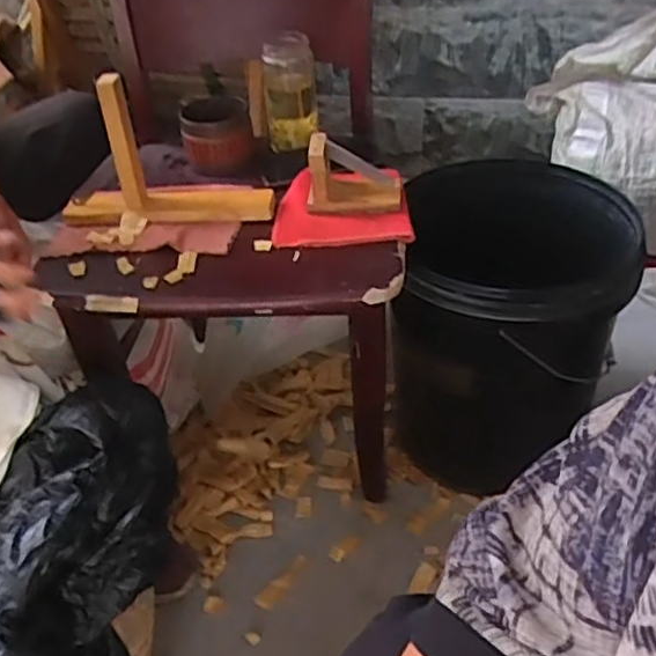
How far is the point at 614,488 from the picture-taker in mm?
263

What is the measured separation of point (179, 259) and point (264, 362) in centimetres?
52.4

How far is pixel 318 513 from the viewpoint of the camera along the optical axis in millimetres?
1068

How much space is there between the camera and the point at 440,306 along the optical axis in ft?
2.778

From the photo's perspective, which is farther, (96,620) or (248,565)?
(248,565)

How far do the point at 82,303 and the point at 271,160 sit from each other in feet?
1.232

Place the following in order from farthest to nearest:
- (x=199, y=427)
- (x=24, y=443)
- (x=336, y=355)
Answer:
1. (x=336, y=355)
2. (x=199, y=427)
3. (x=24, y=443)

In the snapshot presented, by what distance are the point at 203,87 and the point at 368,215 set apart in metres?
0.927

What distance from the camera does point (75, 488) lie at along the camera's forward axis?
0.675 m

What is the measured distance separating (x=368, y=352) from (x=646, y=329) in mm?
703

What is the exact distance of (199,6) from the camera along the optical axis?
1005 millimetres

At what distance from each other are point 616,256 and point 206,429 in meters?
0.676

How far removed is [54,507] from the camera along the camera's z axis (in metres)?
0.673

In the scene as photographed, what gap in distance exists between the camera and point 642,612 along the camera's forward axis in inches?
9.42

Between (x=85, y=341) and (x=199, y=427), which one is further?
(x=199, y=427)

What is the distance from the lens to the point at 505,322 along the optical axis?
2.689 ft

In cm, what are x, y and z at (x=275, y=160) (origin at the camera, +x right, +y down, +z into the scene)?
(-7.6, -24.4, 103.4)

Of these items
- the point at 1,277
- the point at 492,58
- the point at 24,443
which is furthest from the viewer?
the point at 492,58

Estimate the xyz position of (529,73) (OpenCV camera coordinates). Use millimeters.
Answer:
(442, -559, 1564)

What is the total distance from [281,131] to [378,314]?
343 millimetres

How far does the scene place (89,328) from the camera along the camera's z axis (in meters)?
0.885

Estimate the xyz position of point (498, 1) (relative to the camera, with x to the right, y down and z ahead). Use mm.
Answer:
(354, -680, 1482)

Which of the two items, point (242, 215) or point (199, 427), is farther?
point (199, 427)
